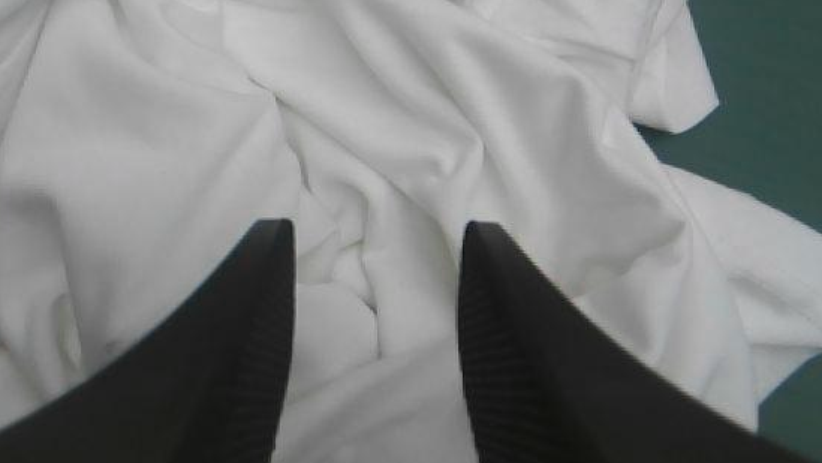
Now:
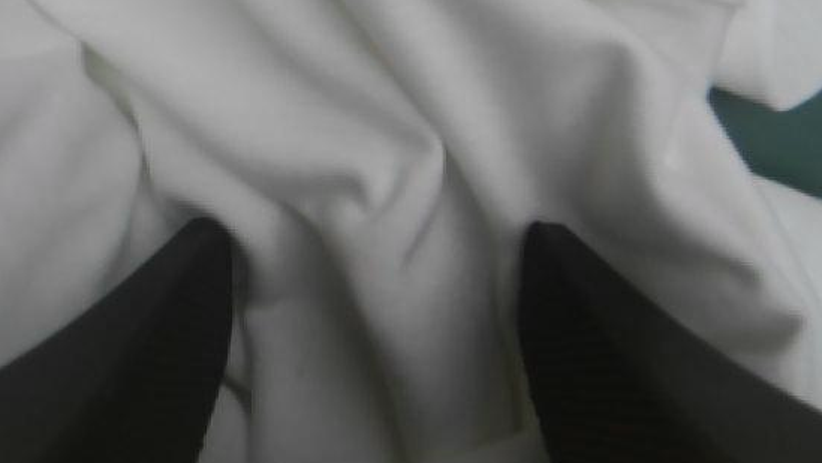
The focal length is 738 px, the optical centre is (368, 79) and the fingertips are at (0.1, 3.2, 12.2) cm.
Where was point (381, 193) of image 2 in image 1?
[449, 169]
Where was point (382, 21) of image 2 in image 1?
[449, 70]
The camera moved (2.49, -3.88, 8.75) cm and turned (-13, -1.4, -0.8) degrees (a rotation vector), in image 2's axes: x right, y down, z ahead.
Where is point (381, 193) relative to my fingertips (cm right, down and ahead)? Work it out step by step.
Match in image 1: (449, 169)
Lens distortion: small
With the camera's turn undone = (449, 169) rotated by (13, 1.4, 0.8) degrees = (467, 2)
Parallax in y = 2 - 193 = -191 px
Pixels from centre = 2 - 79 = -77 px
Depth = (focal length · move down - pixels from centre · move ahead) / parallax = (738 · (-3.88) - (-77) · 8.75) / (-191) = (-2863.44 - (-673.75)) / (-191) = -2189.69 / (-191) = 11.5 cm
Right of the camera = (x - centre x) · depth / focal length = (381 - 368) · 11.5 / 738 = 0.2 cm
Down from the camera = (y - centre y) · depth / focal length = (193 - 79) · 11.5 / 738 = 1.8 cm
Offset = (right, down, depth) - fingertips = (0.2, 1.8, 11.5) - (0.1, 3.2, 12.2) = (0.1, -1.4, -0.7) cm
Between the fingers? maybe
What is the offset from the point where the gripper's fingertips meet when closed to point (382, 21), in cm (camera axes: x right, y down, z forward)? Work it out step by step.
Match in image 1: (449, 70)
Lens distortion: small
With the camera's turn undone = (449, 70) rotated by (13, 1.4, 0.8) degrees = (471, -100)
Parallax in y = -100 - 21 = -121 px
Pixels from centre = -100 - 79 = -179 px
Depth = (focal length · move down - pixels from centre · move ahead) / parallax = (738 · (-3.88) - (-179) · 8.75) / (-121) = (-2863.44 - (-1566.25)) / (-121) = -1297.19 / (-121) = 10.7 cm
Right of the camera = (x - centre x) · depth / focal length = (382 - 368) · 10.7 / 738 = 0.2 cm
Down from the camera = (y - centre y) · depth / focal length = (21 - 79) · 10.7 / 738 = -0.8 cm
Offset = (right, down, depth) - fingertips = (0.2, -0.8, 10.7) - (0.1, 3.2, 12.2) = (0.1, -4.0, -1.5) cm
Between the fingers? no
